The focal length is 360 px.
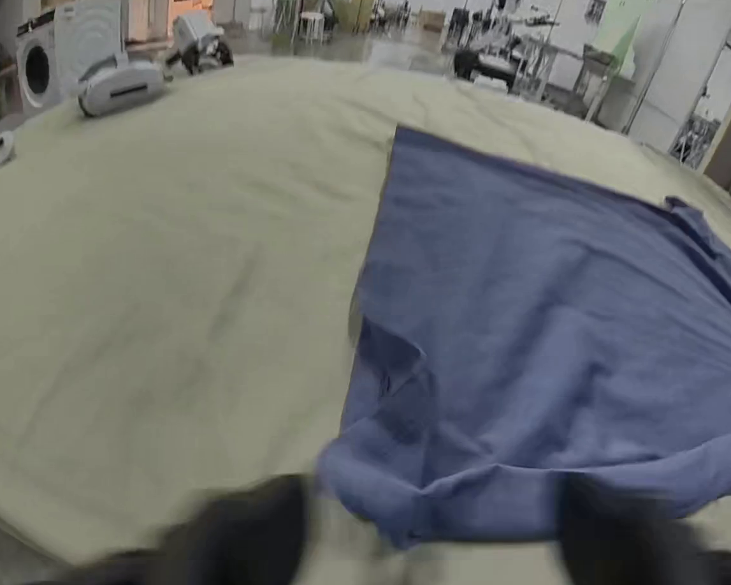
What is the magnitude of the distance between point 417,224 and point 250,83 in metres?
0.595

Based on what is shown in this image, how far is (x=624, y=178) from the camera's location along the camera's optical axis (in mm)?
556

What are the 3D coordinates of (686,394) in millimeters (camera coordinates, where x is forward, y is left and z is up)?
(196, -246, -78)

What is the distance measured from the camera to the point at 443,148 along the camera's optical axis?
0.435 metres

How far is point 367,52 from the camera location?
13.972ft

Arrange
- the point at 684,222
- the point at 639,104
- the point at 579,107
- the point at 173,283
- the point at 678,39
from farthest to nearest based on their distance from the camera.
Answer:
1. the point at 579,107
2. the point at 639,104
3. the point at 678,39
4. the point at 684,222
5. the point at 173,283

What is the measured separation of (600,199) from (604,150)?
406 millimetres

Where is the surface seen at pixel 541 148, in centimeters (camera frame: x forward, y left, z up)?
(56.1, -30.3, 26.5)

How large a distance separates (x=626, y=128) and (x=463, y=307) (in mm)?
3919

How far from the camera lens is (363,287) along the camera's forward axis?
24.4cm

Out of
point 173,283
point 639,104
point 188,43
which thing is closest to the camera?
point 173,283

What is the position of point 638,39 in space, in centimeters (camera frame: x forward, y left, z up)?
(246.9, -271.5, 282.6)

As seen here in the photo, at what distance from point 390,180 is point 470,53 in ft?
13.249

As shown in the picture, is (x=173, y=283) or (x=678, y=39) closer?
(x=173, y=283)

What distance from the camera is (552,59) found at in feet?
10.953

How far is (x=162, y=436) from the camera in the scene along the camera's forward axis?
15.7 cm

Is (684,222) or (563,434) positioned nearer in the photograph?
(563,434)

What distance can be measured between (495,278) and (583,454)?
0.479 feet

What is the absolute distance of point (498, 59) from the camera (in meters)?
3.285

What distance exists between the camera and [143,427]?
159 millimetres

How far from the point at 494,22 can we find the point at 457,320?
14.138 ft

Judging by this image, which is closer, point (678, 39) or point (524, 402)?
point (524, 402)

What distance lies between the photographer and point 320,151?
40.7 cm
